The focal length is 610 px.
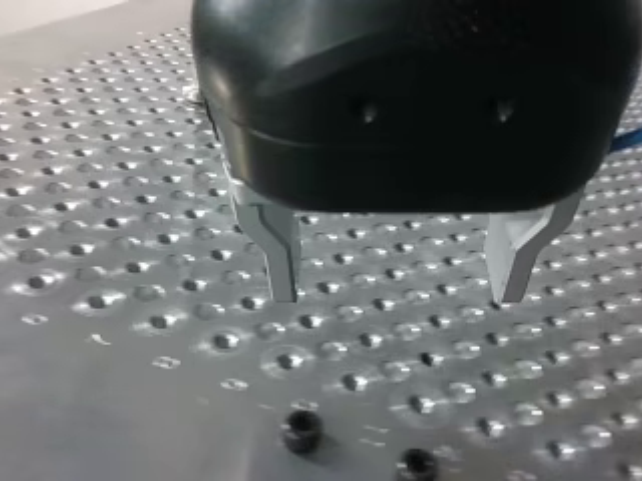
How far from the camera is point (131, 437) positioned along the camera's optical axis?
0.147 metres

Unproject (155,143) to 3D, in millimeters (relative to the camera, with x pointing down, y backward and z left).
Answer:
(-44, -282, 75)

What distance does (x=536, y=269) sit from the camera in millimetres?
242

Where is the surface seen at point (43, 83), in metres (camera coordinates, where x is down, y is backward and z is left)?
(-0.079, -0.318, 0.139)

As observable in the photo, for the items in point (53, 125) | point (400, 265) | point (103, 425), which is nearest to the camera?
point (103, 425)

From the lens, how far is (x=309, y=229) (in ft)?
0.788

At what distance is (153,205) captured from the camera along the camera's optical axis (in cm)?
23.7

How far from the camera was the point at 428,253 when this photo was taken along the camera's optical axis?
23.9 cm

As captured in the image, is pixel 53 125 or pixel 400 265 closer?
pixel 400 265

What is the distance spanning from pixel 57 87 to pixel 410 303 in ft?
0.715

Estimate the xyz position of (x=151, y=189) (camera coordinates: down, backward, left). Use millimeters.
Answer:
(-20, -247, 67)

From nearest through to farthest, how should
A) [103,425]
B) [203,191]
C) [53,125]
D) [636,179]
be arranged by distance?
[103,425] → [203,191] → [53,125] → [636,179]

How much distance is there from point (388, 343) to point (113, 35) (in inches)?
12.13

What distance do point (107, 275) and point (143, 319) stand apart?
2.5cm

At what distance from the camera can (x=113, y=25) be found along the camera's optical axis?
1.373 feet

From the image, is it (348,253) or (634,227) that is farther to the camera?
(634,227)

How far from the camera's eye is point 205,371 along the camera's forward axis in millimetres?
169

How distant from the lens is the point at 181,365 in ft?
0.555

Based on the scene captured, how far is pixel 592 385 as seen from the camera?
18.9 centimetres

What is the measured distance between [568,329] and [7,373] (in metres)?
0.175

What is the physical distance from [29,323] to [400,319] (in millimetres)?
111

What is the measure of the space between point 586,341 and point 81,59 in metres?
0.303

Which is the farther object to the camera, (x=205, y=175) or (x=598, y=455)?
(x=205, y=175)
